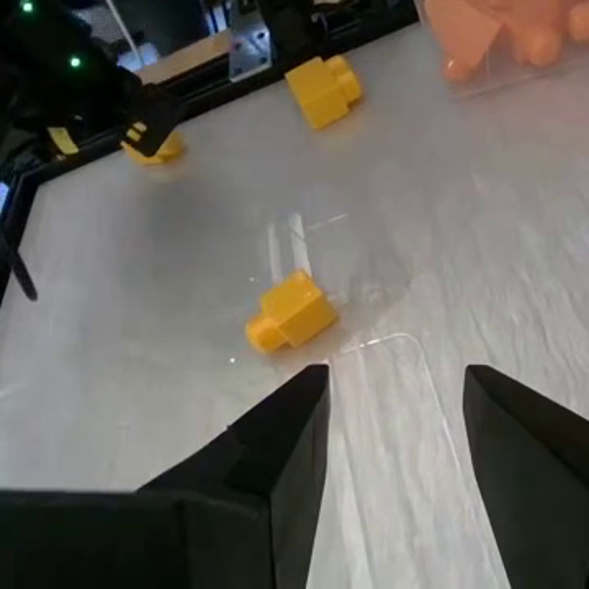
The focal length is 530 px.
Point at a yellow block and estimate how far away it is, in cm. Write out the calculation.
Location: (296, 316)
Edge pixels: (251, 341), (321, 292)
Span in the image = sqrt((321 - 251)^2 + (341 - 292)^2) = 85 px
True span ≈ 5.6 cm
Depth = focal length * true span / span in the image = 530 * 5.6 / 85 = 34.9 cm
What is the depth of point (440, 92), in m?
0.464
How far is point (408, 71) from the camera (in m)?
0.496
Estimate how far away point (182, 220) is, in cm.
49.5
